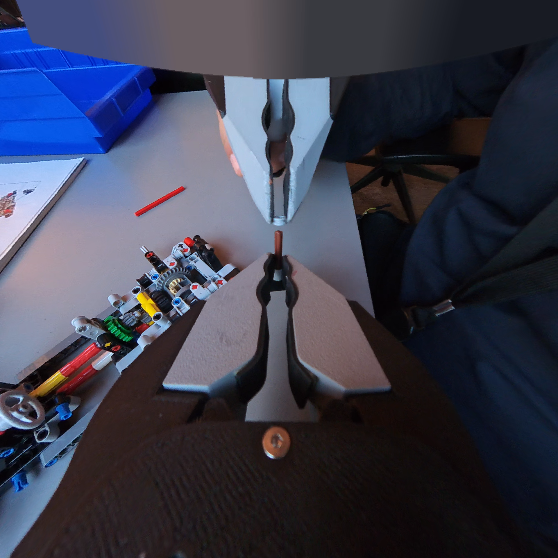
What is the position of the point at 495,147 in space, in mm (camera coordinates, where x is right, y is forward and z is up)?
(157, 170, 96)

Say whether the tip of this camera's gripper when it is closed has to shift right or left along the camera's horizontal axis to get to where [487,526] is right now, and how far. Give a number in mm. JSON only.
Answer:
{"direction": "right", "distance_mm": 37}

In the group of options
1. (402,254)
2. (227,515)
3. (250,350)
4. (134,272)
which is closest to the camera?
(227,515)

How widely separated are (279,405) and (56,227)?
310 millimetres

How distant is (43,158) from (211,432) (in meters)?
0.507

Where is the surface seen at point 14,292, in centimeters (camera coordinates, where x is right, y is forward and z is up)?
(-24.8, 22.0, -1.3)

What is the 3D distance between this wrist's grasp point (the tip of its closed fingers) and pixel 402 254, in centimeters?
21.5

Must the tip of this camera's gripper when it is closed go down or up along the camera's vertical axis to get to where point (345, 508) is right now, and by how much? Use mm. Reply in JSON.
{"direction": "down", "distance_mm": 55}

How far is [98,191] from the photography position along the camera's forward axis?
0.297 m

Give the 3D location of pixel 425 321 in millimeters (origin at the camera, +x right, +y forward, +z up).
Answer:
(116, 186, -34)

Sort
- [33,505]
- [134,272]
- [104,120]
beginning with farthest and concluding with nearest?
[104,120]
[134,272]
[33,505]

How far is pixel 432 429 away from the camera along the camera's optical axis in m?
0.056

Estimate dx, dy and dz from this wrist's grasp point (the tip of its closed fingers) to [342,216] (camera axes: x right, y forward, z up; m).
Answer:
(0.066, 0.089, 0.049)

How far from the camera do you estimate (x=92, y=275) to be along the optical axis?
0.735 ft

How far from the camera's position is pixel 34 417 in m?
0.126

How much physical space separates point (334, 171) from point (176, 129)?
267mm

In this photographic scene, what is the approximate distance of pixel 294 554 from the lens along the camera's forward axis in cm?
3.7

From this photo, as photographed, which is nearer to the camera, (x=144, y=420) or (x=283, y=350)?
(x=144, y=420)

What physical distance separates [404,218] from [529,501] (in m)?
1.135

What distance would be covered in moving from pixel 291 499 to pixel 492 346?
0.179 m

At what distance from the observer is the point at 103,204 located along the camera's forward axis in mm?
282

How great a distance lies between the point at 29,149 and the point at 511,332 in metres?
0.604

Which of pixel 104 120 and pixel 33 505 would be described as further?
pixel 104 120

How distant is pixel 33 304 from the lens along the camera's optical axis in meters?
0.211

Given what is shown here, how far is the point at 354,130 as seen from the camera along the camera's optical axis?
278mm

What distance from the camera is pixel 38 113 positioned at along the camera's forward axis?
299 mm

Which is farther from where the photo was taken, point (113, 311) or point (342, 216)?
point (342, 216)
